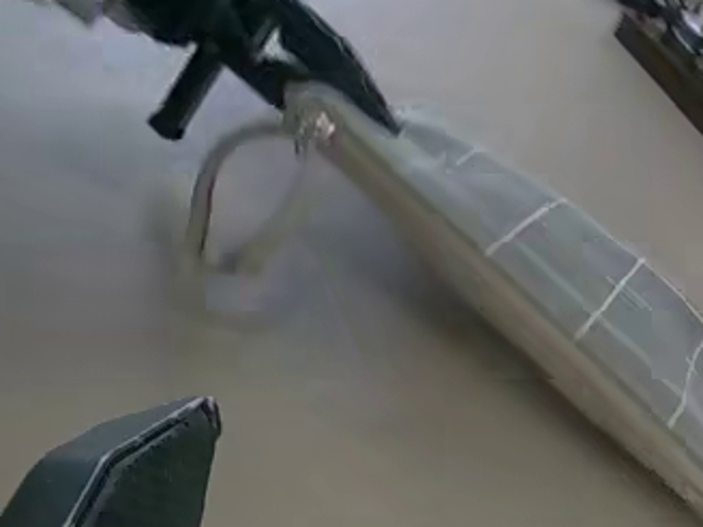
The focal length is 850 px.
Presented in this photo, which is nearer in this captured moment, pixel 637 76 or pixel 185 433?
pixel 185 433

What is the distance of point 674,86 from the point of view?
627 mm

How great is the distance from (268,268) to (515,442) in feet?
0.375

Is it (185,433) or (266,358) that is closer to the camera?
(185,433)

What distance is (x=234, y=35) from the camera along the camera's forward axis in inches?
11.93

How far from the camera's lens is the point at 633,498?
286 mm

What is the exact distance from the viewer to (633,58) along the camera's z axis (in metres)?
0.671

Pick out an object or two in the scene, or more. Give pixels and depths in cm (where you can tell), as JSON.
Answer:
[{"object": "pale loop strap", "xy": [234, 200]}, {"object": "pouch", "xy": [596, 290], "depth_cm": 31.0}]

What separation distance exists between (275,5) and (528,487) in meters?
0.186

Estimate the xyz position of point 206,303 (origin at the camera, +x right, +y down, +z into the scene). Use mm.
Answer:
(-51, 15, 308)

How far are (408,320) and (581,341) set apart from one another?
7.1cm

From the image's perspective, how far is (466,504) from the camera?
0.266 metres

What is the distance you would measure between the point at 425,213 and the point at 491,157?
6.3cm

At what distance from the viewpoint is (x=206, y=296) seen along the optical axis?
1.016 feet

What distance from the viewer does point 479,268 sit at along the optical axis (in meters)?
0.295

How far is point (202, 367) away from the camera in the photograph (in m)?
0.284

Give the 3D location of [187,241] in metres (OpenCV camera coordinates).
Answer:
(-0.062, -0.008, 0.330)
